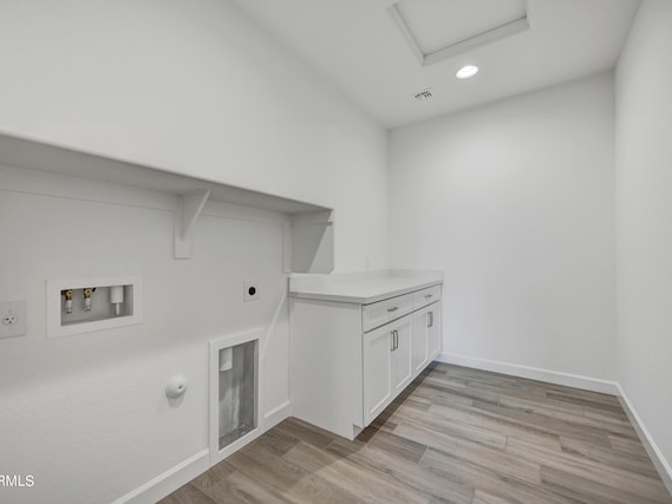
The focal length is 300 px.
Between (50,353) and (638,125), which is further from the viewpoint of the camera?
(638,125)

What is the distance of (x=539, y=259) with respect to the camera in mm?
2607

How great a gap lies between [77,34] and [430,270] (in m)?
2.94

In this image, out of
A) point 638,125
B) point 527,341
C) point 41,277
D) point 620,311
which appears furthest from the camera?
point 527,341

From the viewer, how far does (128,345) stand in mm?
1220

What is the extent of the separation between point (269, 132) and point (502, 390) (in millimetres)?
2579

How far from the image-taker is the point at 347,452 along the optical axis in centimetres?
164

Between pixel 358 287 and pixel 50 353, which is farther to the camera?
pixel 358 287

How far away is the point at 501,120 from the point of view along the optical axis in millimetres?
2776

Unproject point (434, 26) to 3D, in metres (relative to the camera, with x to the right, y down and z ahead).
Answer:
(0.63, -1.46, 1.97)

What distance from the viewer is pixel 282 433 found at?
1.80 meters

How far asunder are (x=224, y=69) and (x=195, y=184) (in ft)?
2.67

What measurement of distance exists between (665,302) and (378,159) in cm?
237

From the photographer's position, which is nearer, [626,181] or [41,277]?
[41,277]

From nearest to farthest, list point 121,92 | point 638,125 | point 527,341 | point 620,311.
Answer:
1. point 121,92
2. point 638,125
3. point 620,311
4. point 527,341

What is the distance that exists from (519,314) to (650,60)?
1.87m

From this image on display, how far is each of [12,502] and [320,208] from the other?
1.65 metres

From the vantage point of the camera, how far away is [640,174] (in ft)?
5.92

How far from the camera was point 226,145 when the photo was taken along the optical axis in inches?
62.9

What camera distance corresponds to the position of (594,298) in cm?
243

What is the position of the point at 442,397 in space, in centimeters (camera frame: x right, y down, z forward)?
(80, 109, 229)

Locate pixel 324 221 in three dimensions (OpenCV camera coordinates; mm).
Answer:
(-77, -192, 1879)

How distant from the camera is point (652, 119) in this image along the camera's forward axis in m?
1.60
